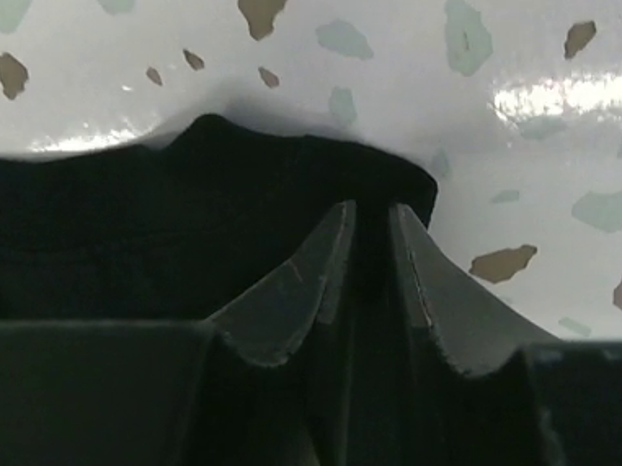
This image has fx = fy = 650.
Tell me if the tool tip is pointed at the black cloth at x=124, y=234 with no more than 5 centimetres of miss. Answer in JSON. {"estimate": false}
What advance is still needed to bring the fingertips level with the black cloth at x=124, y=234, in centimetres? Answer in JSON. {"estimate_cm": 1.3}
